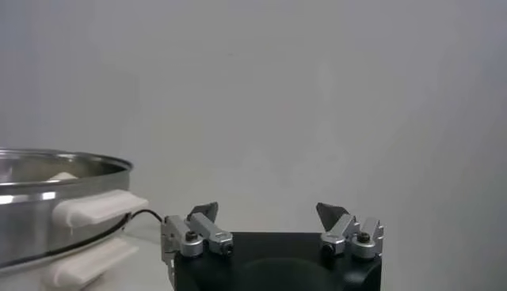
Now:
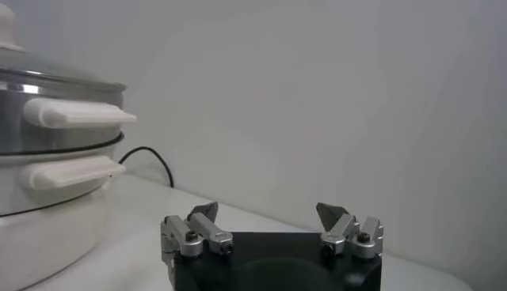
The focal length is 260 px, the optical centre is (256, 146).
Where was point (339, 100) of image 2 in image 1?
[325, 153]
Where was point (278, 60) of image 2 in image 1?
[266, 120]
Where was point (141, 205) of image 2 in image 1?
[143, 270]
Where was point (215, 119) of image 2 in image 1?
[211, 177]
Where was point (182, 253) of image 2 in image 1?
on the gripper
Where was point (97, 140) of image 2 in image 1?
[110, 225]
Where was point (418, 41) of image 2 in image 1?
[387, 99]
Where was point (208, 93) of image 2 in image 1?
[203, 152]
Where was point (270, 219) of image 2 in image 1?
hidden
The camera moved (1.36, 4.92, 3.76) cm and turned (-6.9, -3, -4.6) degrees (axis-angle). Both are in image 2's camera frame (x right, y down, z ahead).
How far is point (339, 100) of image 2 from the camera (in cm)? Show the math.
In image 1: (325, 153)
Lens distortion: small
With the camera's turn undone = (325, 153) rotated by (6.9, 3, 4.6) degrees = (340, 128)
Shift in y = 128 - 100 = 28 px
Pixels from centre = 128 - 146 = -18 px
Depth = (focal length * move down - pixels from centre * move ahead) / shift = (260 * 4.92 - (-18) * 3.76) / 28 = (1279.2 - (-67.68)) / 28 = 1346.88 / 28 = 48.1 cm
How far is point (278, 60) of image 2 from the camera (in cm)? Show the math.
In image 1: (266, 120)
Lens distortion: small
With the camera's turn undone = (266, 120) rotated by (6.9, 3, 4.6) degrees = (283, 89)
Shift in y = 89 - 60 = 29 px
Pixels from centre = 89 - 146 = -57 px
Depth = (focal length * move down - pixels from centre * move ahead) / shift = (260 * 4.92 - (-57) * 3.76) / 29 = (1279.2 - (-214.32)) / 29 = 1493.52 / 29 = 51.5 cm
